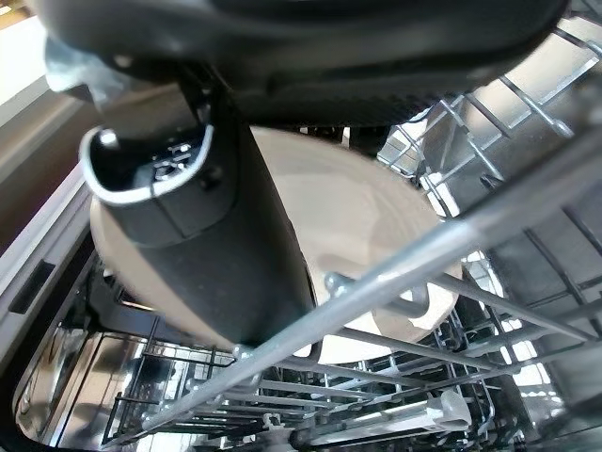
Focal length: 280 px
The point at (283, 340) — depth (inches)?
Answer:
About 3.4 in from the camera.
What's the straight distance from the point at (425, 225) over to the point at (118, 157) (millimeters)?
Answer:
115 mm or so.
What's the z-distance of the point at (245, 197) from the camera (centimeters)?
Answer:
It's about 6.1 cm away.
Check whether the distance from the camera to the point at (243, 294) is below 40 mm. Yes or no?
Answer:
no
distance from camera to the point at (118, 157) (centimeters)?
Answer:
Looks like 5.5 cm.
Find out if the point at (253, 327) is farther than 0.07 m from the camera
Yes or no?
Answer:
yes
